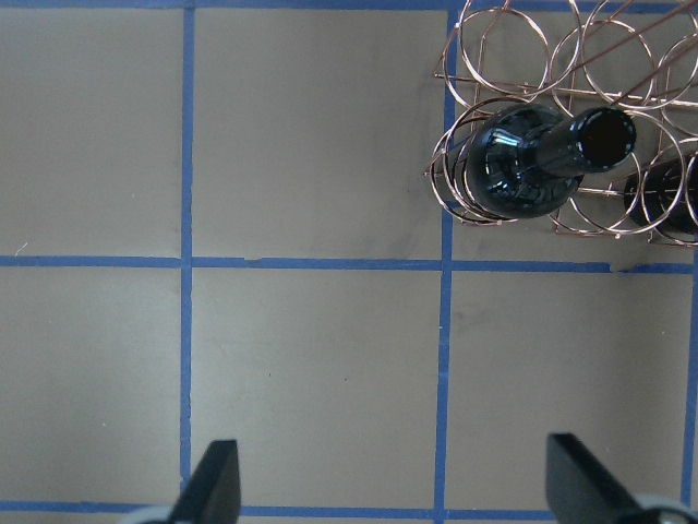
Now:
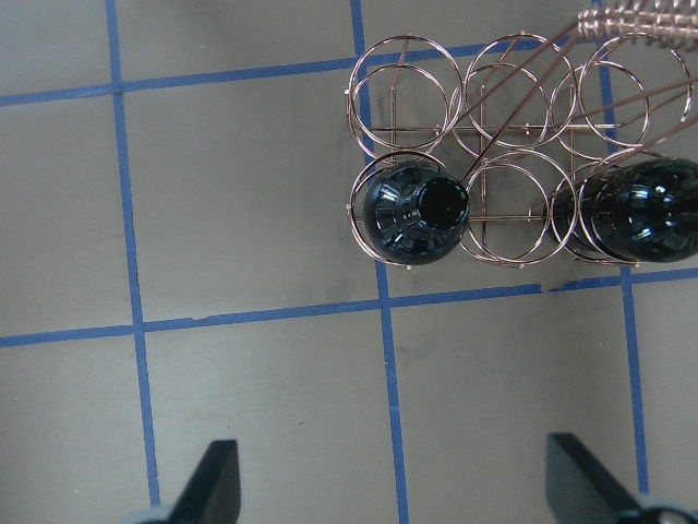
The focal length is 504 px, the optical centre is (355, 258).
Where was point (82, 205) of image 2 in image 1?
[139, 126]
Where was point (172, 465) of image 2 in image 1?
[207, 408]
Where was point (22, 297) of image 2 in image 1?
[65, 216]
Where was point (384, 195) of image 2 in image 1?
[497, 140]
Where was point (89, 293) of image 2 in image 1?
[138, 219]
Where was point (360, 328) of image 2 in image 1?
[418, 288]
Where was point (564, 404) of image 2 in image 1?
[618, 389]
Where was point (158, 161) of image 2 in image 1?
[225, 87]
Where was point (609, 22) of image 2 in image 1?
out of view
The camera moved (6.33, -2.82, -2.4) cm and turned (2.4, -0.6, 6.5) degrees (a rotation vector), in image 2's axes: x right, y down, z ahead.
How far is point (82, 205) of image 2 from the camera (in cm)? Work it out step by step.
Same point in image 1: (139, 126)
Lens distortion: small
Without the rotation = (139, 126) rotated by (-2.4, 0.6, -6.5) degrees = (135, 173)
Parallax in x = 135 - 82 = 53 px
Pixels from centre = 135 - 355 = -220 px
Depth = (focal length * move right - pixels from centre * move ahead) / parallax = (504 * 6.33 - (-220) * (-2.4)) / 53 = (3190.32 - 528) / 53 = 2662.32 / 53 = 50.2 cm
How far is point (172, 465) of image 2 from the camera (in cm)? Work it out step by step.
Same point in image 1: (207, 408)
Lens distortion: small
Without the rotation = (207, 408) rotated by (-2.4, 0.6, -6.5) degrees = (230, 447)
Parallax in x = 230 - 172 = 58 px
Pixels from centre = 230 - 355 = -125 px
Depth = (focal length * move right - pixels from centre * move ahead) / parallax = (504 * 6.33 - (-125) * (-2.4)) / 58 = (3190.32 - 300) / 58 = 2890.32 / 58 = 49.8 cm
